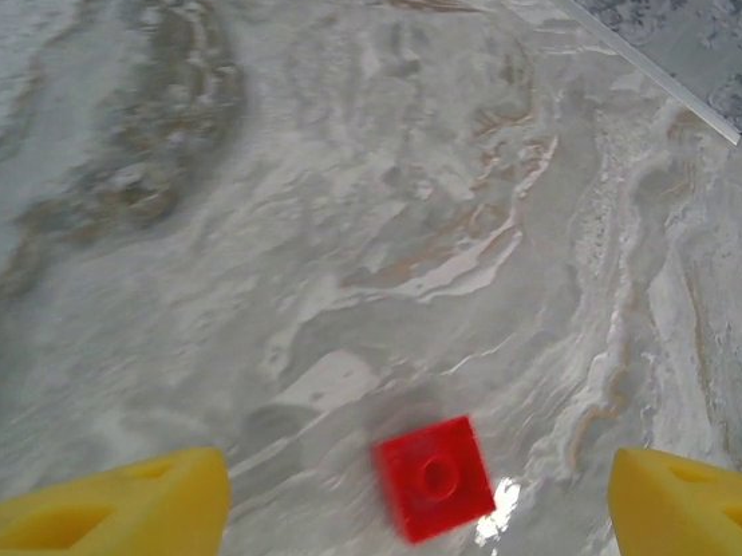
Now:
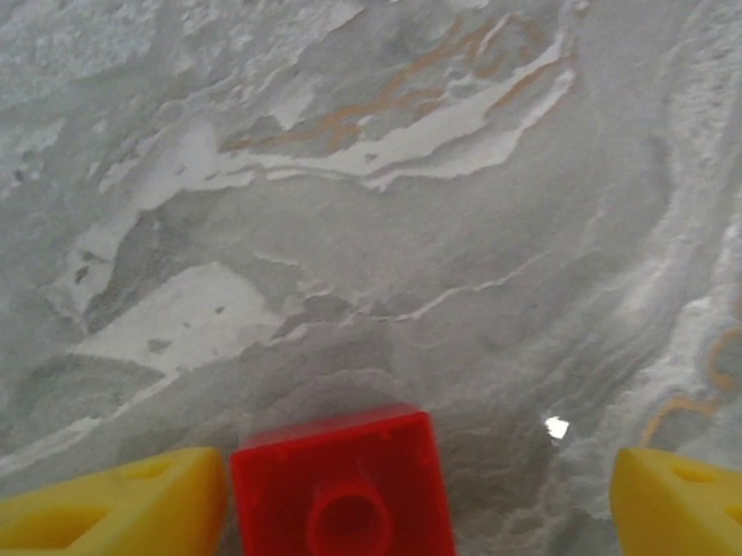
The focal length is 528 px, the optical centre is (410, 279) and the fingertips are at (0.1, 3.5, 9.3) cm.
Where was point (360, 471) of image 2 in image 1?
[441, 448]
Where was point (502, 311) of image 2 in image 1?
[496, 366]
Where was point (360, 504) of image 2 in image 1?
[440, 467]
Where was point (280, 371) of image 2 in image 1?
[382, 407]
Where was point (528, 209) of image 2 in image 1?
[504, 309]
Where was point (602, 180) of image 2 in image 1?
[543, 290]
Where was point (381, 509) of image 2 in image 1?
[452, 467]
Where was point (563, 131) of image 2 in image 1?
[519, 265]
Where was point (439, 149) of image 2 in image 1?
[455, 279]
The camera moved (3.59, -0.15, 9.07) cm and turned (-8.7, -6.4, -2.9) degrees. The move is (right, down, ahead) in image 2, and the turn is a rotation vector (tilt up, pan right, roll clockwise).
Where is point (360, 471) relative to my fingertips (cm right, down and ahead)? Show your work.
In image 1: (441, 448)
Lens distortion: small
Without the rotation = (441, 448) rotated by (8.7, 6.4, 2.9) degrees = (492, 367)
Parallax in x = 492 - 360 = 132 px
Pixels from centre = 492 - 410 = 82 px
Depth = (focal length * move right - pixels from centre * move ahead) / parallax = (528 * 3.59 - 82 * 9.07) / 132 = (1895.52 - 743.74) / 132 = 1151.78 / 132 = 8.7 cm
Right of the camera = (x - centre x) * depth / focal length = (360 - 410) * 8.7 / 528 = -0.8 cm
Down from the camera = (y - centre y) * depth / focal length = (471 - 279) * 8.7 / 528 = 3.2 cm
Offset = (right, down, depth) - fingertips = (-0.8, 3.2, 8.7) - (0.1, 3.5, 9.3) = (-0.9, -0.3, -0.6) cm
Between the fingers? yes
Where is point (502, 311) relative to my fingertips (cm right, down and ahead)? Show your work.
In image 1: (496, 366)
Lens distortion: small
Without the rotation = (496, 366) rotated by (8.7, 6.4, 2.9) degrees = (554, 292)
Parallax in x = 554 - 502 = 52 px
Pixels from centre = 554 - 410 = 144 px
Depth = (focal length * move right - pixels from centre * move ahead) / parallax = (528 * 3.59 - 144 * 9.07) / 52 = (1895.52 - 1306.08) / 52 = 589.44 / 52 = 11.3 cm
Right of the camera = (x - centre x) * depth / focal length = (502 - 410) * 11.3 / 528 = 2.0 cm
Down from the camera = (y - centre y) * depth / focal length = (311 - 279) * 11.3 / 528 = 0.7 cm
Offset = (right, down, depth) - fingertips = (2.0, 0.7, 11.3) - (0.1, 3.5, 9.3) = (1.9, -2.8, 2.0) cm
Between the fingers? no
